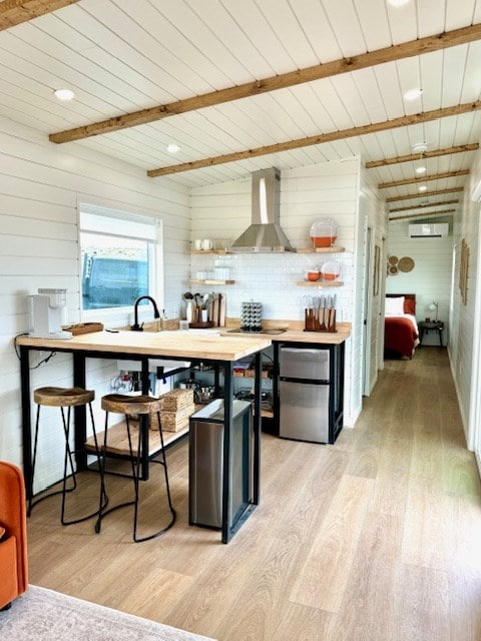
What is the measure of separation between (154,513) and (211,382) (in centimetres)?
231

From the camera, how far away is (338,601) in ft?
7.29

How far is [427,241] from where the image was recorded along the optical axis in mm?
10508

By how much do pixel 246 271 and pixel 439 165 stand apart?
2553 millimetres

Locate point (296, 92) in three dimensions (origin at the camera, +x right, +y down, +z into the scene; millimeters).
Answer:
(357, -1465, 3055)

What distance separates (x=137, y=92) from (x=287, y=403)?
113 inches

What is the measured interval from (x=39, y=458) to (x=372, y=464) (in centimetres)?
256

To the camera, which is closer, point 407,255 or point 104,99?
point 104,99

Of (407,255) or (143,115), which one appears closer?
(143,115)

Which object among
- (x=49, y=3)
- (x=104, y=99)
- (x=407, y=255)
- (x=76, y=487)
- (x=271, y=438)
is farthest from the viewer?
(x=407, y=255)

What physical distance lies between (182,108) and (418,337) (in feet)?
27.1

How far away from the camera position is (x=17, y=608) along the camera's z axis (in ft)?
7.00

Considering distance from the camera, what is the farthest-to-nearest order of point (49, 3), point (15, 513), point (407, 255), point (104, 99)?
point (407, 255) > point (104, 99) > point (15, 513) > point (49, 3)

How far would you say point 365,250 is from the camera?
534 centimetres

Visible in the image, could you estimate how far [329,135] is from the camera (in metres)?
3.93

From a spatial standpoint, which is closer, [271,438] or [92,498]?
[92,498]

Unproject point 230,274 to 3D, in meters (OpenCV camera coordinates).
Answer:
(-0.11, -0.51, 5.30)

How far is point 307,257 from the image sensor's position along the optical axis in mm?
4980

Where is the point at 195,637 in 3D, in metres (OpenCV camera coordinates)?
(-0.19, 1.32, 1.98)

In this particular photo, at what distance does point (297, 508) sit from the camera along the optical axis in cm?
312

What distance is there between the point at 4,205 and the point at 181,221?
242 cm

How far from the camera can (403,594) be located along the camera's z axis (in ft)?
7.46

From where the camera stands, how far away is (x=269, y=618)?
6.91 feet
